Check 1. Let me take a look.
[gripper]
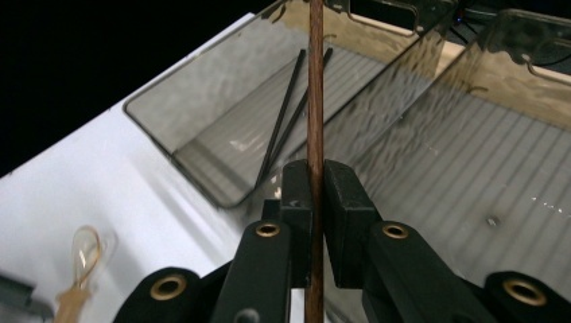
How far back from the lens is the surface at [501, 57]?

24.8 centimetres, roughly.

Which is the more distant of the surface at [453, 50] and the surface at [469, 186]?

The more distant is the surface at [453, 50].

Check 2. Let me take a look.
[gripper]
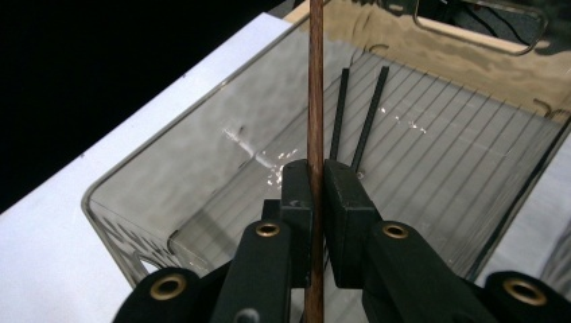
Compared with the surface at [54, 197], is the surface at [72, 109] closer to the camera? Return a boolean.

False

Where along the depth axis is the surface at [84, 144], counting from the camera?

About 31.9 centimetres.

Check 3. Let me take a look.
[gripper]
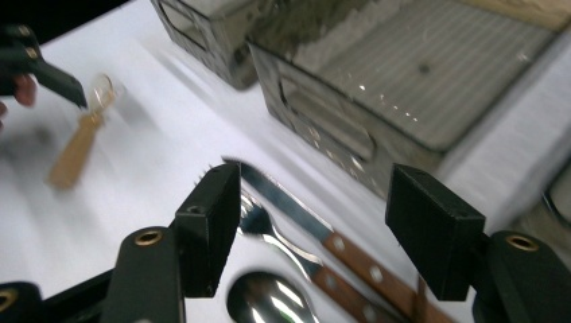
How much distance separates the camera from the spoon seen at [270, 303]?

Around 17.0 centimetres.

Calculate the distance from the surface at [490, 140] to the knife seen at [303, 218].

Best guess: 15.0 centimetres.

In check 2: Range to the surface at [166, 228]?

Maybe 20.2 centimetres.

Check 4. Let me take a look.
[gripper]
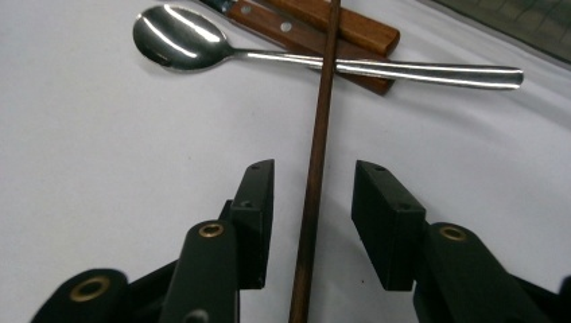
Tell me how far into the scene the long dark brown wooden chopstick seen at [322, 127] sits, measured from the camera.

Its depth is about 13.1 centimetres.

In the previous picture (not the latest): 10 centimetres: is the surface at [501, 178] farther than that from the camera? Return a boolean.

True

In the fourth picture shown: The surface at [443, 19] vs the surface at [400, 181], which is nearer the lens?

The surface at [400, 181], it seems.

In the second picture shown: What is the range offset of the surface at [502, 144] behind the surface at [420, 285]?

Approximately 14.7 centimetres.

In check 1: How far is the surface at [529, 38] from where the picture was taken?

Roughly 22.7 centimetres.

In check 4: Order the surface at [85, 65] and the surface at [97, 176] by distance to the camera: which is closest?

The surface at [97, 176] is closer.

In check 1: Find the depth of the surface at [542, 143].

The camera is 23.5 centimetres from the surface at [542, 143].

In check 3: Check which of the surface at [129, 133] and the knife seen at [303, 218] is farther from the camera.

The surface at [129, 133] is deeper.

